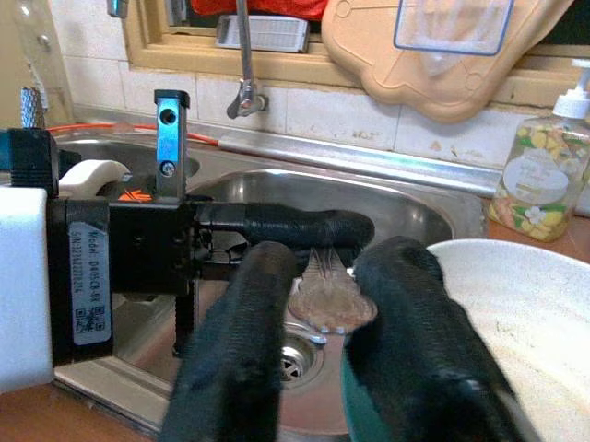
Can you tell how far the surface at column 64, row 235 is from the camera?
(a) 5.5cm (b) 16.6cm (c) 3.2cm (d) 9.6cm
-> (d) 9.6cm
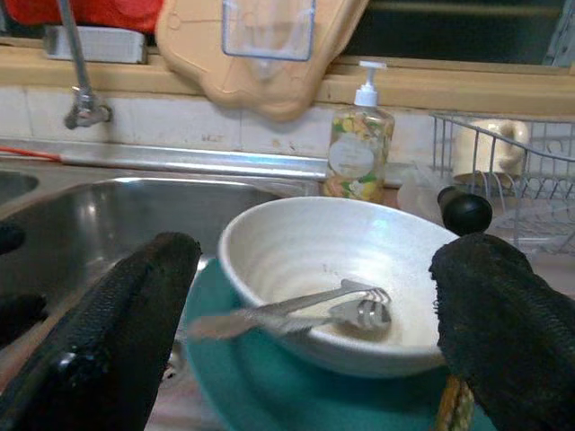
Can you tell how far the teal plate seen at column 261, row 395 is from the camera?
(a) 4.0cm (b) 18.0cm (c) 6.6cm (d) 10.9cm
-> (b) 18.0cm
